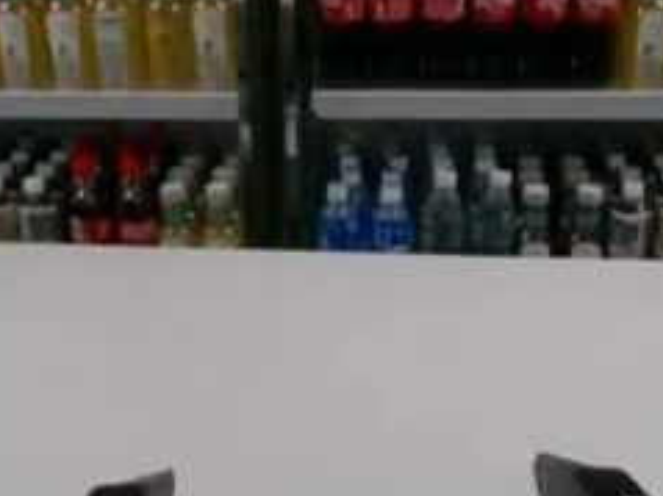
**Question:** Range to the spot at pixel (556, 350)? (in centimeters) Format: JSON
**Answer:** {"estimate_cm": 54.0}

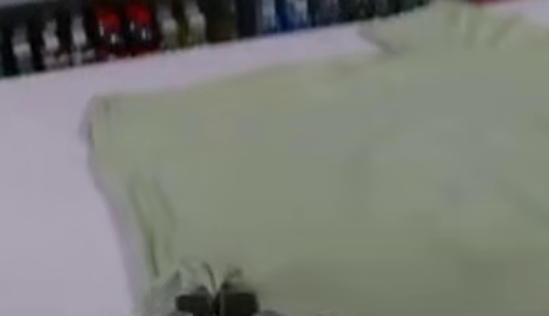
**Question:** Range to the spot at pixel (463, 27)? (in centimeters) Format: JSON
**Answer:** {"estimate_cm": 73.4}

